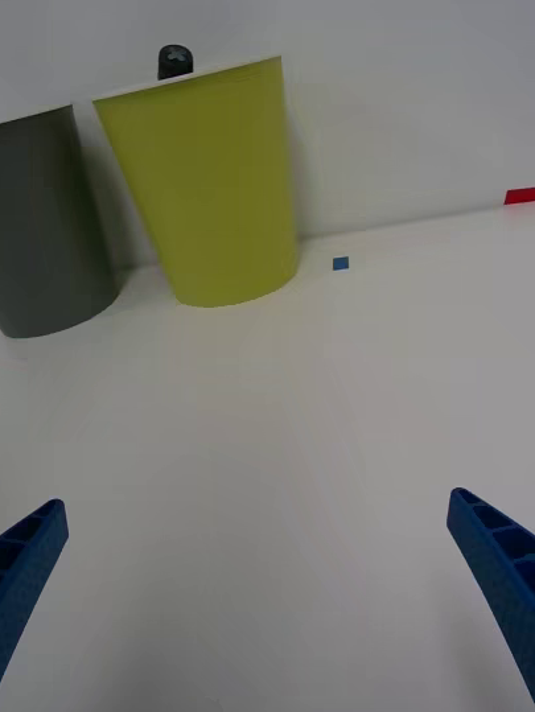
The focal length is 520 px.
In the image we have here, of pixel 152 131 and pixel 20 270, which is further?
pixel 20 270

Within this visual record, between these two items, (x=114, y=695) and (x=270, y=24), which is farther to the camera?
(x=270, y=24)

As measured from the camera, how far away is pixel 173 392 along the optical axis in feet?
1.461

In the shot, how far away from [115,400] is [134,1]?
1.490 feet

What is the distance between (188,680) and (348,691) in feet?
0.238

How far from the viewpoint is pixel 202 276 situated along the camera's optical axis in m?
0.569

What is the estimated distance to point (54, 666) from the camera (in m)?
0.251

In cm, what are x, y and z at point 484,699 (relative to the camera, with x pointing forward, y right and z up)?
(20.6, 8.7, -13.8)

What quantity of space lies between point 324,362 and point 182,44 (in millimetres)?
425

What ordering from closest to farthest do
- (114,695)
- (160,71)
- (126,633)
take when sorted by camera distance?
(114,695) → (126,633) → (160,71)

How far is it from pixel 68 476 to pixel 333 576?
0.698 feet

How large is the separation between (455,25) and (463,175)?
0.169 meters

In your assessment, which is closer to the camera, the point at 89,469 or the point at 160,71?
the point at 89,469

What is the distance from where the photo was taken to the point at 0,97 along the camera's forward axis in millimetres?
640

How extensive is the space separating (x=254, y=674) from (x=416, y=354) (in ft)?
0.900

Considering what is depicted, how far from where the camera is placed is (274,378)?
0.435m

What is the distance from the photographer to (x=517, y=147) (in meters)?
0.646

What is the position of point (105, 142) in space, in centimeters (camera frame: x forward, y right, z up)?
(66.3, -21.0, 27.6)

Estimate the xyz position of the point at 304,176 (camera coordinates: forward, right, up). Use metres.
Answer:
(0.678, 0.048, 0.235)

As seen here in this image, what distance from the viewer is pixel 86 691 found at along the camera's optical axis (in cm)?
23.8

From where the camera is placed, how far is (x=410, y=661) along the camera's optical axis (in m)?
0.224

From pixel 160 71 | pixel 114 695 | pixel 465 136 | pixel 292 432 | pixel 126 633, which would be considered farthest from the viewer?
pixel 465 136

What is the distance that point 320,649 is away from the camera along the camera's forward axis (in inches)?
9.26
